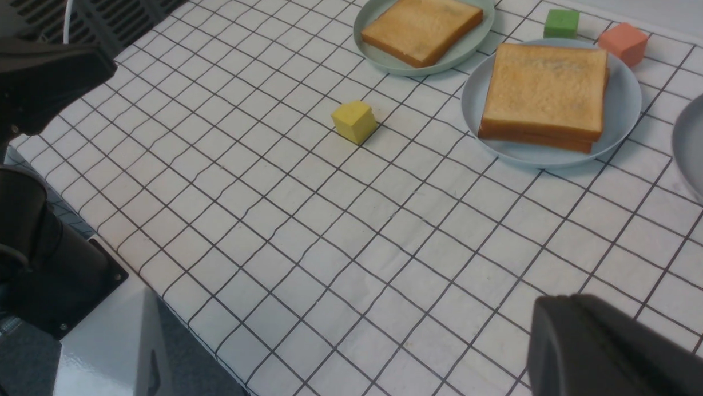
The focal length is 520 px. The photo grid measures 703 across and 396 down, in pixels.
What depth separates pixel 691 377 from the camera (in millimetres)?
78

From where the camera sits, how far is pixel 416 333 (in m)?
0.482

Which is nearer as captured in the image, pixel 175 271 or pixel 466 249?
pixel 466 249

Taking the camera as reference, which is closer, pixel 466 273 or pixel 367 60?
pixel 466 273

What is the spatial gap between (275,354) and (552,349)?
448mm

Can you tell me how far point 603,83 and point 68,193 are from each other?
67.8 cm

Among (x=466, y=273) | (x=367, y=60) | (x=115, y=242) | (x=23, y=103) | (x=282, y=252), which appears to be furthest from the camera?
(x=367, y=60)

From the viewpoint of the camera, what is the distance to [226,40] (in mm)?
833

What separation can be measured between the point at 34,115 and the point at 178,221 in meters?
0.310

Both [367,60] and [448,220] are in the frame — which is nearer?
[448,220]

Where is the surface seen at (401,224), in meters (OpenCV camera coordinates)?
(0.054, 0.028, 0.557)

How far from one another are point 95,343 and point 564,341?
0.548 meters

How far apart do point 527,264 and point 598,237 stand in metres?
0.071

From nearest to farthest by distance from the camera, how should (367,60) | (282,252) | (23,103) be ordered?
(23,103) < (282,252) < (367,60)

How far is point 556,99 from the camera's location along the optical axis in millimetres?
543

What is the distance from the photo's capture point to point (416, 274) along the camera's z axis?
518 millimetres

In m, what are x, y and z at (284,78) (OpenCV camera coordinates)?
(-0.095, -0.170, 0.746)

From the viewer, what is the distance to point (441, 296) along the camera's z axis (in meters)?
0.498

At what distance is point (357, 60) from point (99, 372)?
49.5cm

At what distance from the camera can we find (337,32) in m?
0.777

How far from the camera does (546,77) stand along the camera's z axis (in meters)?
0.562

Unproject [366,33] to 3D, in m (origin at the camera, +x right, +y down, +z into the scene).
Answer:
(0.020, -0.220, 0.699)

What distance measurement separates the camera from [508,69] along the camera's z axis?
58.0 cm
